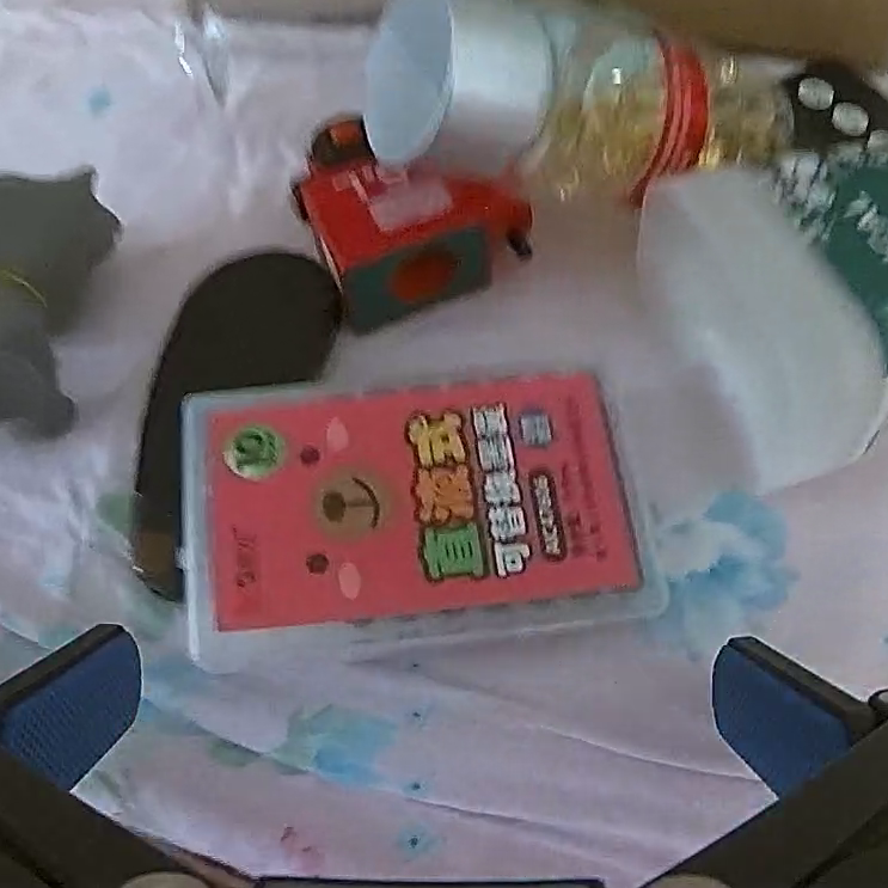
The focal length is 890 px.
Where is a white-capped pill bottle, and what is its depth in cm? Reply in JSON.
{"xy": [553, 92], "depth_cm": 15.8}
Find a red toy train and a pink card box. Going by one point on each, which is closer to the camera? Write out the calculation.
Red toy train: pixel (417, 230), depth ≈ 18.9 cm
Pink card box: pixel (417, 504), depth ≈ 16.4 cm
Comparison: 16.4 < 18.9
Closer to the camera: pink card box
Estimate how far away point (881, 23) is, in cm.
22.2
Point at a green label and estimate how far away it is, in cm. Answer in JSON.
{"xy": [852, 307], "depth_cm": 14.6}
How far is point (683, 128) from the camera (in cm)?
17.1
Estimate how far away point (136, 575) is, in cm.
17.9
